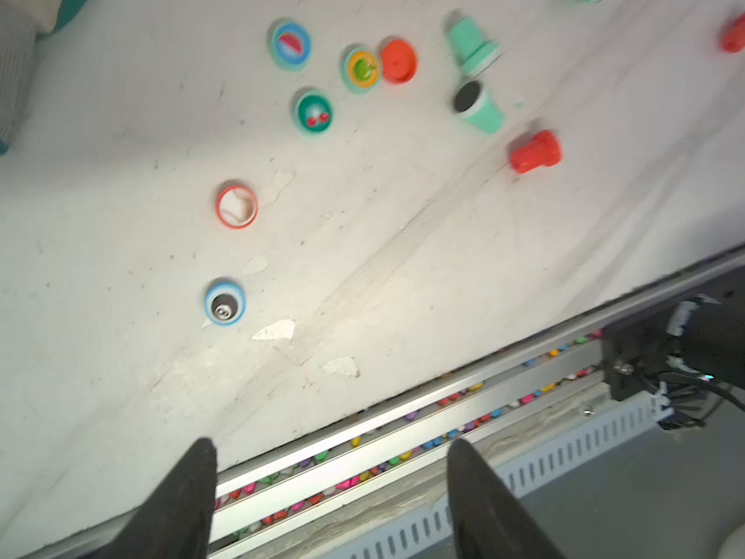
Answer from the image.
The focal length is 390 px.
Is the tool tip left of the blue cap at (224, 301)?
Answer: no
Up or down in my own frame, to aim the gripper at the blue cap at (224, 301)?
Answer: It's down.
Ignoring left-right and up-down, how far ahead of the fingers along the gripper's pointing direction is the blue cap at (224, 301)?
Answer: 147 mm from the fingertips.
